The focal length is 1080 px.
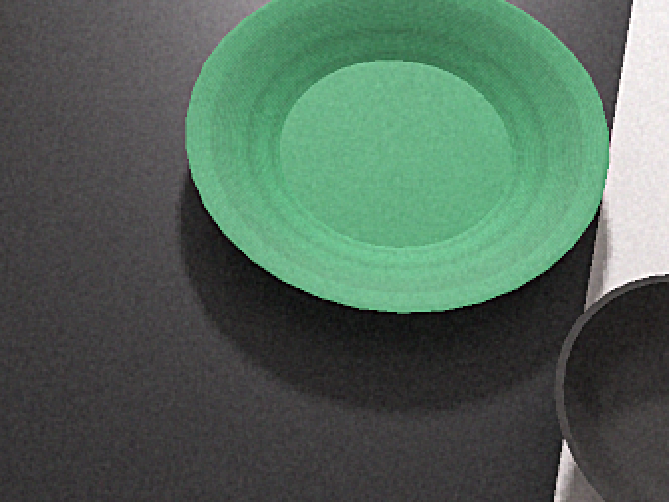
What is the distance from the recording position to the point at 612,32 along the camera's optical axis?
1.628 ft

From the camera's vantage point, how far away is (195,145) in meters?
0.432

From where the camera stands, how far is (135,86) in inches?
18.61

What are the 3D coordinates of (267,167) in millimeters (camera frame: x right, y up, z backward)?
(-28, 34, -443)

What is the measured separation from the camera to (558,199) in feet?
1.408

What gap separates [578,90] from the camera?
0.453 m

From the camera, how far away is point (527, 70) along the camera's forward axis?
466 mm

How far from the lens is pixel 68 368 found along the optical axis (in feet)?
1.320

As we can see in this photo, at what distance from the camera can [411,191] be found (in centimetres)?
44.2

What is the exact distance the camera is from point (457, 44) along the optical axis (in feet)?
1.565
